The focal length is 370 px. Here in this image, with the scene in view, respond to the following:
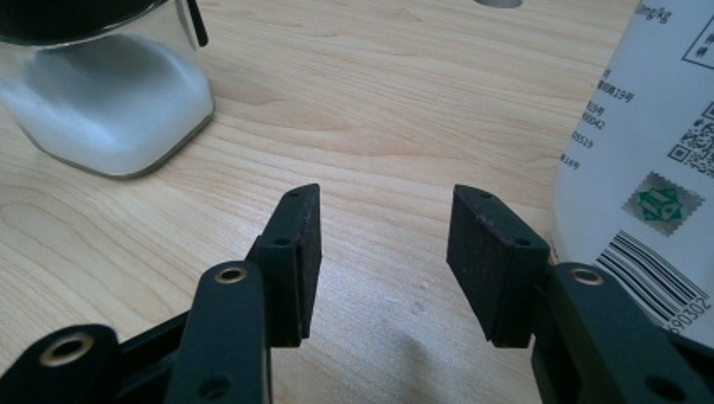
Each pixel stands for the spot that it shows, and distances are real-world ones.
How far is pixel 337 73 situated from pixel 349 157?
8.4 centimetres

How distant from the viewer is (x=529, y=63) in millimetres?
259

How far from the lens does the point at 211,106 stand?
0.20 meters

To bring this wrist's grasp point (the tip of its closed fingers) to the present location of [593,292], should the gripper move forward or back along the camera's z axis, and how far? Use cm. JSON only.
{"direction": "back", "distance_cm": 4.7}

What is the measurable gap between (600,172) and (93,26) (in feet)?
0.54

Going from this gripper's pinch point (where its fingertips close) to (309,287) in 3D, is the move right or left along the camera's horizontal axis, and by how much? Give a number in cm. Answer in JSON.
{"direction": "left", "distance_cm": 2.0}

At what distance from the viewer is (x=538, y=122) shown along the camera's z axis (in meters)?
0.21

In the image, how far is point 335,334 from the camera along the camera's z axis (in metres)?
0.12

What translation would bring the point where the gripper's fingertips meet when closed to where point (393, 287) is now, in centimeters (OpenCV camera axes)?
(0.5, 2.3, 2.5)

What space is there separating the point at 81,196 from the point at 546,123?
0.795ft

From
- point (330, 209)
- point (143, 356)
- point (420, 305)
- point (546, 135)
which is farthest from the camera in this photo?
point (546, 135)

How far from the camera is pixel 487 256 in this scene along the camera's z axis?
0.08 m

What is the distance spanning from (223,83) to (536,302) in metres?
0.22

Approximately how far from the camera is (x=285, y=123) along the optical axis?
202mm

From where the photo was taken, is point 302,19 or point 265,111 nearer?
point 265,111

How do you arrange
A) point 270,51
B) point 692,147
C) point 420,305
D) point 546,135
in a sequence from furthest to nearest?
point 270,51 → point 546,135 → point 420,305 → point 692,147

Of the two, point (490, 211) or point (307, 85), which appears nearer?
point (490, 211)

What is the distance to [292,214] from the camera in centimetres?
8.8

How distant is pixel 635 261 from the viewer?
101 millimetres

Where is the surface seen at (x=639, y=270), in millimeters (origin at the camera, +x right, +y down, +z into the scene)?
(79, 19, 101)

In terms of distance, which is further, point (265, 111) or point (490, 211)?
point (265, 111)

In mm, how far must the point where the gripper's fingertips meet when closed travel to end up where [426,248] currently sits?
44

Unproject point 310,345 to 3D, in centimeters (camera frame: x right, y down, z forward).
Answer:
(-1.5, 4.8, 12.1)

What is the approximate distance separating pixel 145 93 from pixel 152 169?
3.5 cm

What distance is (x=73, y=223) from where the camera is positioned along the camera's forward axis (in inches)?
5.98

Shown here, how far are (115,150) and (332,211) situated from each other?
96 millimetres

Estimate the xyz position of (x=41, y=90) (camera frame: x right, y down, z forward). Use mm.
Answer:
(-124, -45, 143)
